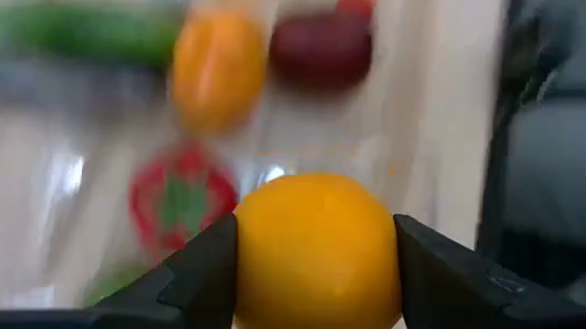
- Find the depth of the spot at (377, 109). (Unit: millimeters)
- About 316 mm.
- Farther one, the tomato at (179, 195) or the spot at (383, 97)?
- The spot at (383, 97).
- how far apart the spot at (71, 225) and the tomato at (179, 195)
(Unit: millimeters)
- About 106 mm.
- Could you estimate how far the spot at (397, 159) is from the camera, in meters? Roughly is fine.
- About 0.31 m.
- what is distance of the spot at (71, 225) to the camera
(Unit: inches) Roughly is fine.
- About 10 in.
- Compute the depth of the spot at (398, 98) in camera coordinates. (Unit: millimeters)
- About 321 mm.
